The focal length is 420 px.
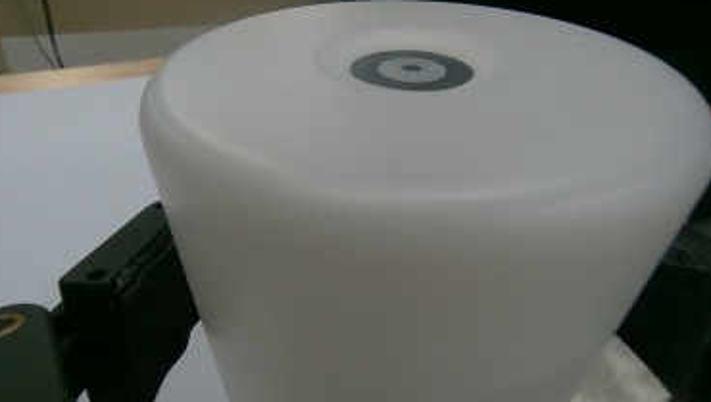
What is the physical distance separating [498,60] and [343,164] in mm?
36

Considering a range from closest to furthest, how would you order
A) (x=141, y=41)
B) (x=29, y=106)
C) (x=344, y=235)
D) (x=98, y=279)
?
(x=344, y=235)
(x=98, y=279)
(x=29, y=106)
(x=141, y=41)

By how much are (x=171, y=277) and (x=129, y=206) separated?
0.611ft

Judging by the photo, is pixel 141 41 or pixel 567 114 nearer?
pixel 567 114

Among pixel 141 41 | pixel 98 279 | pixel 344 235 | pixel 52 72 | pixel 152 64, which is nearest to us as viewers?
pixel 344 235

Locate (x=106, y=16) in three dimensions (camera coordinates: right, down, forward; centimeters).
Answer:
(-82.3, -61.0, 134.8)

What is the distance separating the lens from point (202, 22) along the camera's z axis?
1562 millimetres

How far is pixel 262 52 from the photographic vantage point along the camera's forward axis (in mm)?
67

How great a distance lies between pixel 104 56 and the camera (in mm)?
1410

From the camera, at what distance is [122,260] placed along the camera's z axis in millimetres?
68

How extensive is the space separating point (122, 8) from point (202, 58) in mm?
1627

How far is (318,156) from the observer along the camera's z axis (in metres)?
0.05

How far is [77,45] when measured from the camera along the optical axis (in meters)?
1.34

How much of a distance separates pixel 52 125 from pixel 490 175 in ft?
1.09

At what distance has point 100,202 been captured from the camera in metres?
0.23

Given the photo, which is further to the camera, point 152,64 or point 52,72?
point 152,64

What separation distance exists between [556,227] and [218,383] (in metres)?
0.16

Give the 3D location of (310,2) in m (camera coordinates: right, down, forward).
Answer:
(-0.198, -0.865, 1.812)

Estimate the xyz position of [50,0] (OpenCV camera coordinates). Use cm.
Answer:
(-92.7, -60.9, 123.6)

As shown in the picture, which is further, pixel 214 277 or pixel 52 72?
pixel 52 72

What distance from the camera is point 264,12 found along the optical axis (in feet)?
5.57

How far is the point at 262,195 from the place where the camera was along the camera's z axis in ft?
0.15
